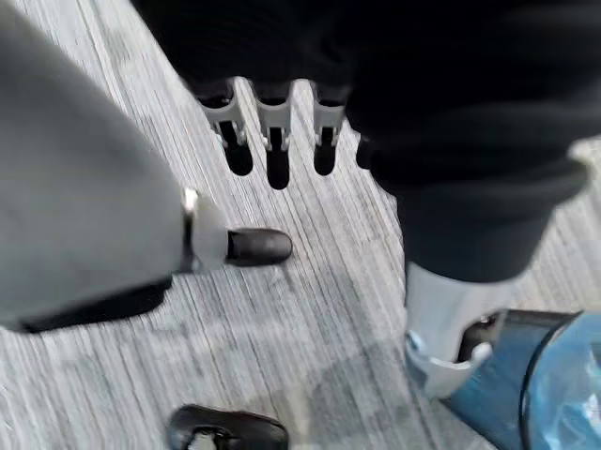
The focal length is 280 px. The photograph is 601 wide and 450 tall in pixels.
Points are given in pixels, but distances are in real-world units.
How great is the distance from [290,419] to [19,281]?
0.465 meters

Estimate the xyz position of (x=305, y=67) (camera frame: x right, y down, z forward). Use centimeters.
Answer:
(-0.1, -3.5, 6.1)

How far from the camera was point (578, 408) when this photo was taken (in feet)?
0.728

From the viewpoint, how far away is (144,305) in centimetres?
15.8

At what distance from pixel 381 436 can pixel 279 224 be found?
39.4cm

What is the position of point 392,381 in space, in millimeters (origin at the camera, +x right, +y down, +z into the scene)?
(143, 256, 484)

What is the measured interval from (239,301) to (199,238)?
0.272 m

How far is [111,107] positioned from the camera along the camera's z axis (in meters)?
0.104

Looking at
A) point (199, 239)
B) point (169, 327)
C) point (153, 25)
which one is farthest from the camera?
point (169, 327)

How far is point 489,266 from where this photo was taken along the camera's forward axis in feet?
0.166

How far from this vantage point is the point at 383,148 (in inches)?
2.13

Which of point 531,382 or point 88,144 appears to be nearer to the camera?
point 88,144

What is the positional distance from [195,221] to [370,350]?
39.6 cm

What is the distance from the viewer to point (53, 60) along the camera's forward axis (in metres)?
0.079

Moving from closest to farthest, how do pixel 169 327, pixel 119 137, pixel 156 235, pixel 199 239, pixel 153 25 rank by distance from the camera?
pixel 153 25, pixel 119 137, pixel 156 235, pixel 199 239, pixel 169 327

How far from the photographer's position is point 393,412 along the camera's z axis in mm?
477

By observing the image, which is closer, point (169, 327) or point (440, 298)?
point (440, 298)

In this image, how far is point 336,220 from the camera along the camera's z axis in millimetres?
507

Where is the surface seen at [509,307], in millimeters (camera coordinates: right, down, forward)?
(376, 144, 532)

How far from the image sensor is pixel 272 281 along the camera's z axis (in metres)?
0.475

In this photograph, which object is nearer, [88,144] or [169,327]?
[88,144]

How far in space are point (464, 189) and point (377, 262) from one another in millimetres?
477

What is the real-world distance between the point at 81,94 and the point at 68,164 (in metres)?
0.023
